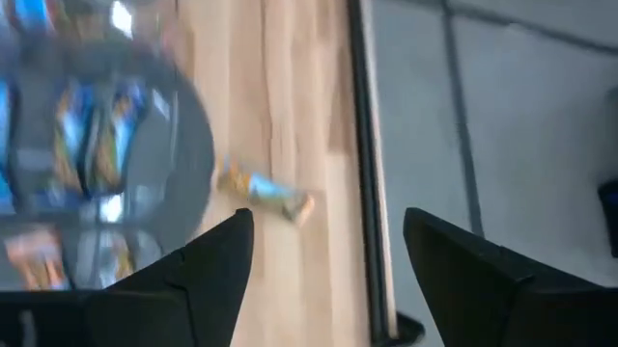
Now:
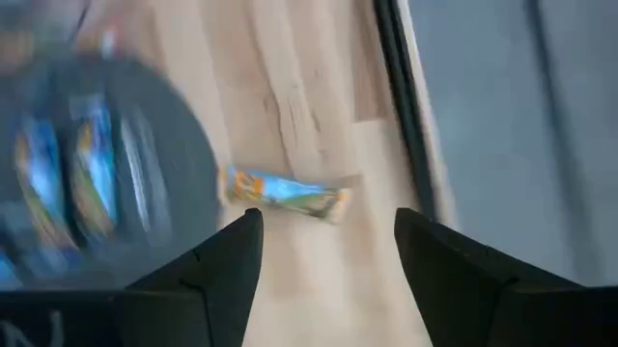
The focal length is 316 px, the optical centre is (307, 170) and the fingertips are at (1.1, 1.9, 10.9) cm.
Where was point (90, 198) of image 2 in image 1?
[109, 154]
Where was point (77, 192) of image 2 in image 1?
[100, 148]
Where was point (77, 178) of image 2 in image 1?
[104, 137]
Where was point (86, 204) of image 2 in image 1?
[104, 159]
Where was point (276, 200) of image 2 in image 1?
[258, 197]
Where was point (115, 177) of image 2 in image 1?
[129, 144]
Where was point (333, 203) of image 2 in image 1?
[301, 209]
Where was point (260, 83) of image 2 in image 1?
[261, 104]
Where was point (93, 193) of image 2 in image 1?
[113, 151]
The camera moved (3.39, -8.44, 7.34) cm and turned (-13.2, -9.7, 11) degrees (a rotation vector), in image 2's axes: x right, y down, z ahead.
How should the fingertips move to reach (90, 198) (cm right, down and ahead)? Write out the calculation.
Match in image 1: (109, 154)
Lens distortion: small
Corrected for the turn = (109, 154) rotated by (13.2, 9.7, -11) degrees = (167, 115)
Parallax in y = 115 − 198 = -83 px
Pixels from centre = 115 − 170 = -55 px
Depth = (focal length × move down − pixels from centre × move ahead) ÷ parallax = (316 × (-8.44) − (-55) × 7.34) ÷ (-83) = (-2667.04 − (-403.7)) ÷ (-83) = -2263.34 ÷ (-83) = 27.3 cm
Right of the camera ≈ -19.0 cm
Down from the camera ≈ 2.4 cm
Offset = (right, down, depth) − fingertips = (-19.0, 2.4, 27.3) − (1.1, 1.9, 10.9) = (-20.1, 0.5, 16.4) cm
Between the fingers? no
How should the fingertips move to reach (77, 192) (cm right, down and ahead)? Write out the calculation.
Match in image 1: (100, 148)
Lens distortion: small
Corrected for the turn = (100, 148) rotated by (13.2, 9.7, -11) degrees = (158, 111)
Parallax in x = 158 − 77 = 81 px
Pixels from centre = 158 − 307 = -149 px
Depth = (focal length × move right − pixels from centre × move ahead) ÷ parallax = (316 × 3.39 − (-149) × 7.34) ÷ 81 = (1071.24 − (-1093.66)) ÷ 81 = 2164.9 ÷ 81 = 26.7 cm
Right of the camera ≈ -19.6 cm
Down from the camera ≈ 1.9 cm
Offset = (right, down, depth) − fingertips = (-19.6, 1.9, 26.7) − (1.1, 1.9, 10.9) = (-20.7, 0.0, 15.8) cm
Between the fingers? no
